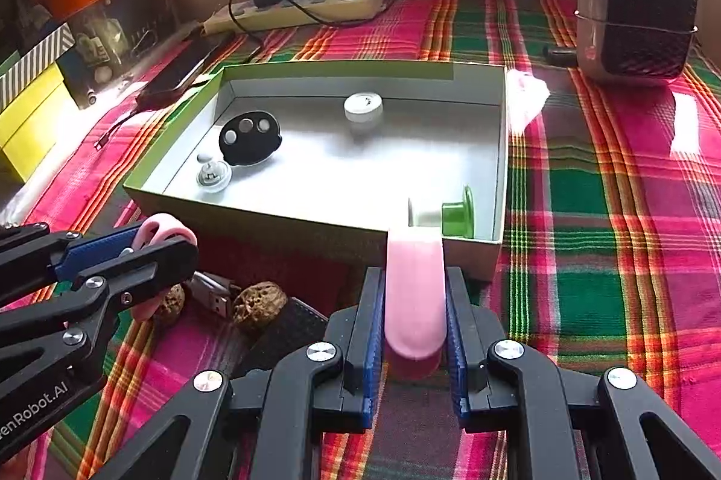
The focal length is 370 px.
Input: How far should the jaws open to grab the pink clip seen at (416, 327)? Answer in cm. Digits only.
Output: 1.7
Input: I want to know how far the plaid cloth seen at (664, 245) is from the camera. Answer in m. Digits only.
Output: 0.176
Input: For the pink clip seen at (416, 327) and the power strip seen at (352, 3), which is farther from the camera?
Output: power strip
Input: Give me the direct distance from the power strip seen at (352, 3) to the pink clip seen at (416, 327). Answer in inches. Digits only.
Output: 15.9
